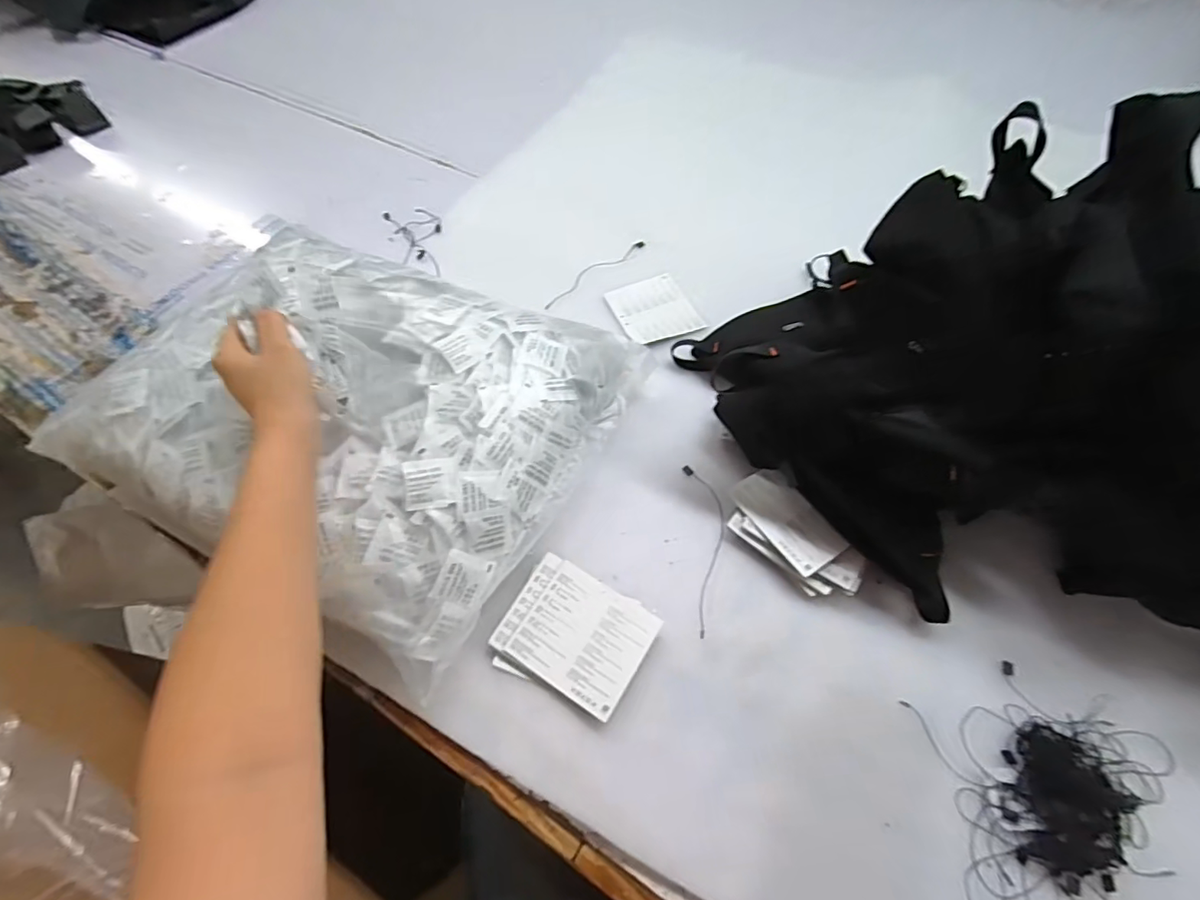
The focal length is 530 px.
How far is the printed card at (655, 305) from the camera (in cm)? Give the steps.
Endpoints: (604, 295), (707, 325)
Physical span ≈ 12.8 cm
Apparent span = √((707 − 604)² + (325 − 295)²) = 107 px
Distance = focal length × physical span / apparent span = 530 × 12.8 / 107 = 63.4 cm
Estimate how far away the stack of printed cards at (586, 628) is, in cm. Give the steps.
Endpoints: (513, 601), (636, 672)
Physical span ≈ 11.8 cm
Apparent span = √((636 − 513)² + (672 − 601)²) = 142 px
Distance = focal length × physical span / apparent span = 530 × 11.8 / 142 = 44.0 cm
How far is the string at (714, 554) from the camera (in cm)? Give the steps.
Endpoints: (687, 464), (705, 638)
Physical span ≈ 15.9 cm
Apparent span = √((705 − 687)² + (638 − 464)²) = 175 px
Distance = focal length × physical span / apparent span = 530 × 15.9 / 175 = 48.2 cm
